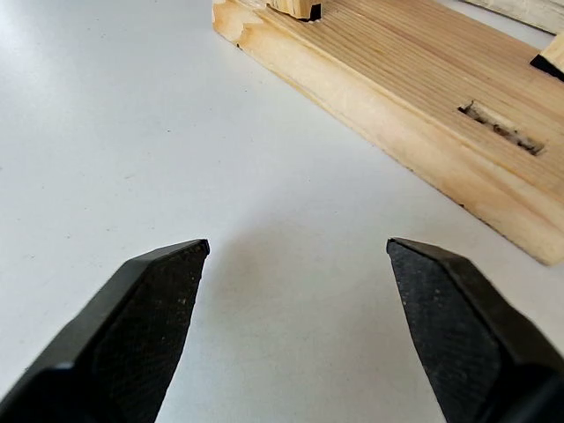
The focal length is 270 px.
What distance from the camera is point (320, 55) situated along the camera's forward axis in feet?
0.509

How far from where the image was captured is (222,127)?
0.503ft

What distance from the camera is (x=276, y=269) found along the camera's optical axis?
11.0 centimetres

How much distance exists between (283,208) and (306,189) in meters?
0.017

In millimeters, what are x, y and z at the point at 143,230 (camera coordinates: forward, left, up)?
(114, 62, -1)

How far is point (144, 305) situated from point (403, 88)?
152mm

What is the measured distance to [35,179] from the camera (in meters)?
0.123

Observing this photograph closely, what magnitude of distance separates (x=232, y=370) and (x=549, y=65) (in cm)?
25.1

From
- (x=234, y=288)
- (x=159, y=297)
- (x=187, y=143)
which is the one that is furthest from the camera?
(x=187, y=143)

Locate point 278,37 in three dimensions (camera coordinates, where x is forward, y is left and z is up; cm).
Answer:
(16.9, 0.6, 12.0)

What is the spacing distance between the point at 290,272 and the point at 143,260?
5.7 centimetres

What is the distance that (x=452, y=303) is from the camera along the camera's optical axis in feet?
0.204

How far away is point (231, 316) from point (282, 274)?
2.5 centimetres

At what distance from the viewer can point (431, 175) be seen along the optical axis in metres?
0.142

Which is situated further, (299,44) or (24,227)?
(299,44)

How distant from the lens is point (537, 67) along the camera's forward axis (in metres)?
0.173

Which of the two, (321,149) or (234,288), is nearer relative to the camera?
(234,288)

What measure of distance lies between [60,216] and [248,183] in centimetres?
8.2

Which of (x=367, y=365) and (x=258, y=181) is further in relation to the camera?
(x=258, y=181)

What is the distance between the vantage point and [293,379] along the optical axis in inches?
3.52

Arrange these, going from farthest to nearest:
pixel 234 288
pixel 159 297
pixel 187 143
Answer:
pixel 187 143, pixel 234 288, pixel 159 297

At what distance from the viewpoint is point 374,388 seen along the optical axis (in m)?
0.089

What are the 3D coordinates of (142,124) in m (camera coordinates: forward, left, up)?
(0.148, 0.081, 0.057)
